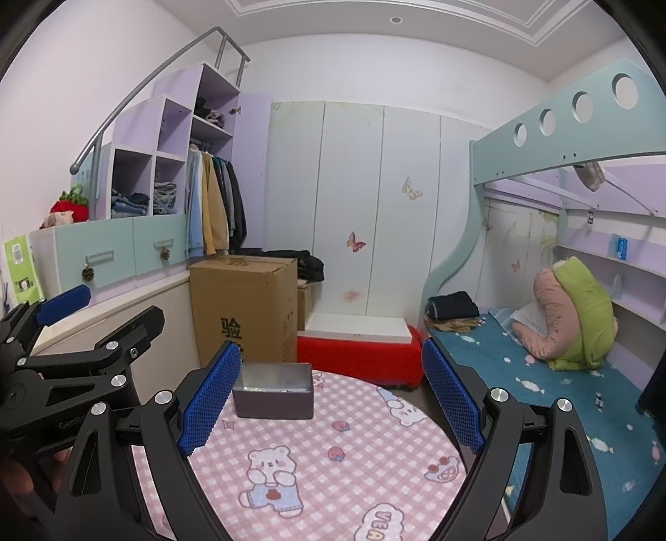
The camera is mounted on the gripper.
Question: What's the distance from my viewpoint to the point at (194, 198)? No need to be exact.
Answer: 1.14 m from the camera.

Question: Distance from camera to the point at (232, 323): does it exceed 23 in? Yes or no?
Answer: Yes

